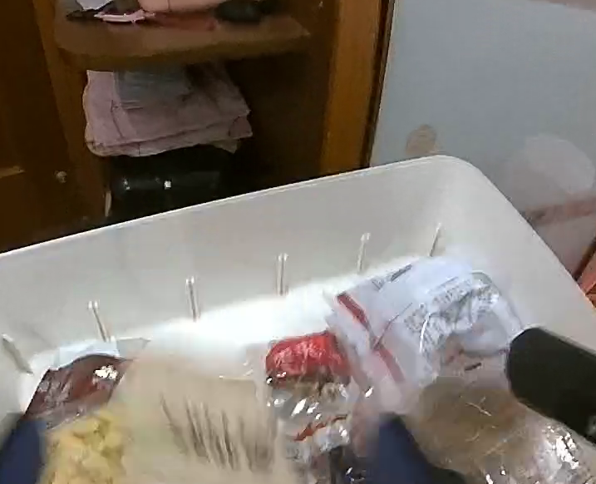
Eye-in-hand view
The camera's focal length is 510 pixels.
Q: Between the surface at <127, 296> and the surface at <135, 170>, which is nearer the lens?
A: the surface at <127, 296>
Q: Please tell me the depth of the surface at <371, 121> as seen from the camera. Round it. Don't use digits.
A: twenty-five inches
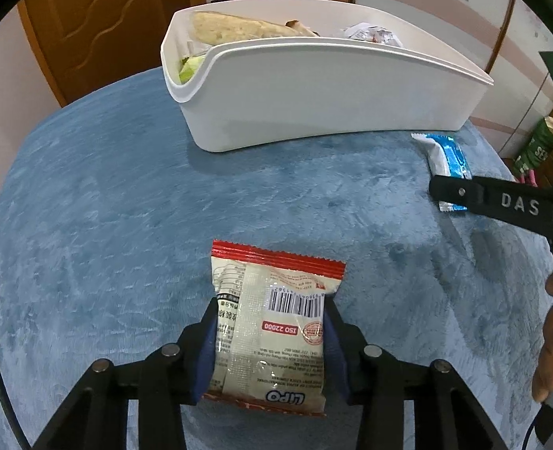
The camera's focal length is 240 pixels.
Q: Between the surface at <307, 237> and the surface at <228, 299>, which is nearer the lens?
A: the surface at <228, 299>
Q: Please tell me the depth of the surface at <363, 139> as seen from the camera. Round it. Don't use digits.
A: seven inches
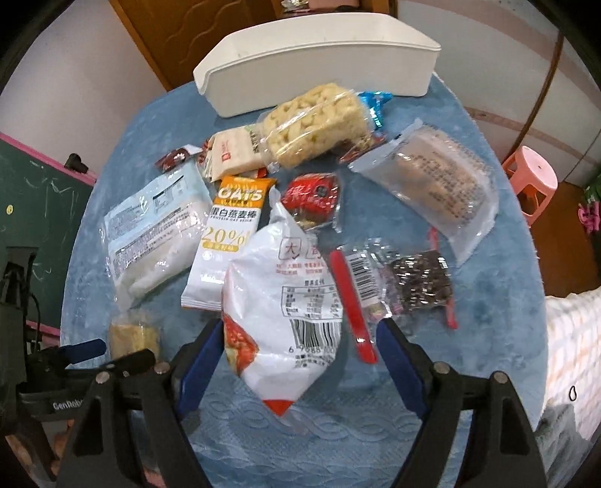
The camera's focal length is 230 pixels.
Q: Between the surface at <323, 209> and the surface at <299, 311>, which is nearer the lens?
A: the surface at <299, 311>
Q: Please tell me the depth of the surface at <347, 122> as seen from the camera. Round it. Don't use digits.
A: six inches
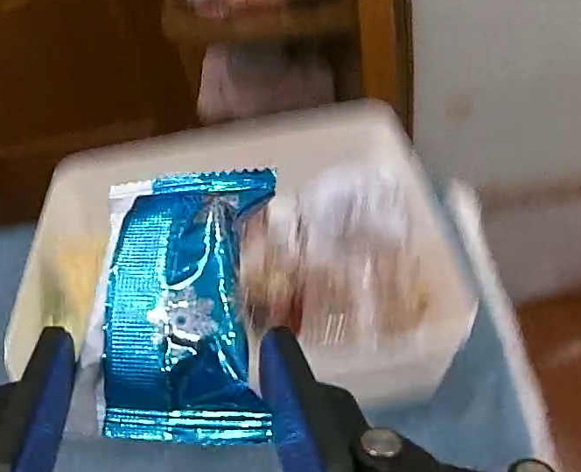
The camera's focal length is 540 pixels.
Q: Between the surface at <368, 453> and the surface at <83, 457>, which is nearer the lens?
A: the surface at <368, 453>
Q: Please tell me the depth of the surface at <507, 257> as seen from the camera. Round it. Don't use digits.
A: forty-three inches
